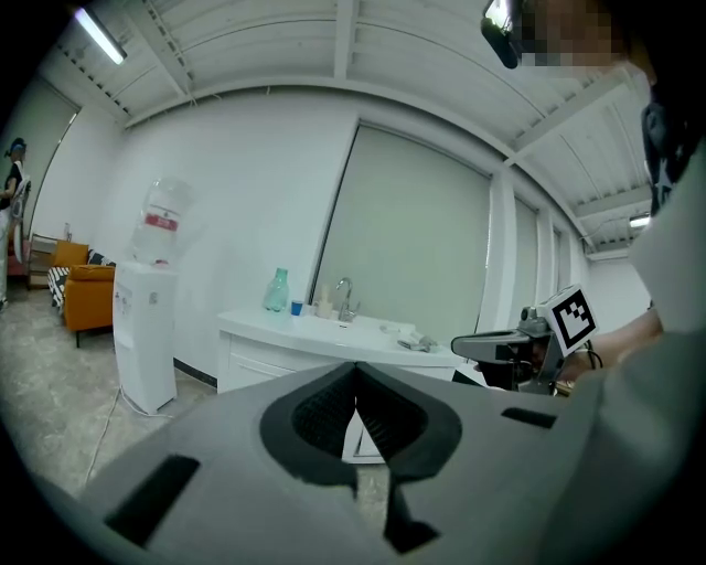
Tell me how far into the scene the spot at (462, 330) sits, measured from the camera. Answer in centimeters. about 130.9 cm
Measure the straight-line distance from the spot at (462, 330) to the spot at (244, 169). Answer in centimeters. about 225.9 cm
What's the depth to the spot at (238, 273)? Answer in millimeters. about 989 mm
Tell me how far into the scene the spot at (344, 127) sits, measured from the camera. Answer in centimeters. about 108.5 cm
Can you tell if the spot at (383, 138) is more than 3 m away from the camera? no
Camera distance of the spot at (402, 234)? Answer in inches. about 49.9 in
